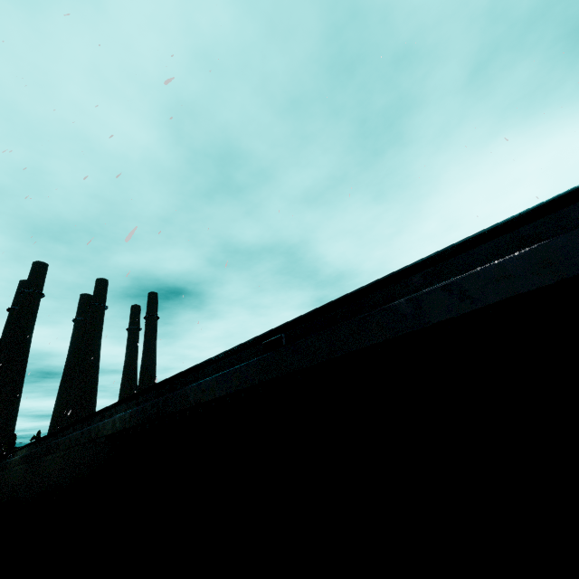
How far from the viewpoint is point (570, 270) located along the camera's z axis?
0.74 metres

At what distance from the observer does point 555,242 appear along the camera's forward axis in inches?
30.4

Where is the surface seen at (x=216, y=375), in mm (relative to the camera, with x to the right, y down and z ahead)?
(-392, 465, 1560)

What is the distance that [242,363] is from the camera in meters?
1.53

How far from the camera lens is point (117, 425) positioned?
2184 millimetres

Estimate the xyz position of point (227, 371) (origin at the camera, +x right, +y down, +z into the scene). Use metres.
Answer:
(-0.32, 0.43, 1.51)

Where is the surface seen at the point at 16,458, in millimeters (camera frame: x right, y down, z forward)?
(-3662, 2265, 3887)

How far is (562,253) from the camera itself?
2.48 ft

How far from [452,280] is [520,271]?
17 centimetres

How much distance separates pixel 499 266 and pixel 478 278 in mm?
62

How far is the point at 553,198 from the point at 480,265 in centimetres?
24

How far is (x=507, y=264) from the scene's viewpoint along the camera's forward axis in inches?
32.6

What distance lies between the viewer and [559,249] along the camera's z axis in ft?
2.50

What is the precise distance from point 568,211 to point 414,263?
417 millimetres

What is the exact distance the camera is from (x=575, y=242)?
0.74 m

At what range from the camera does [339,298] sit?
1.17 m

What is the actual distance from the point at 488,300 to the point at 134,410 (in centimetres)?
224
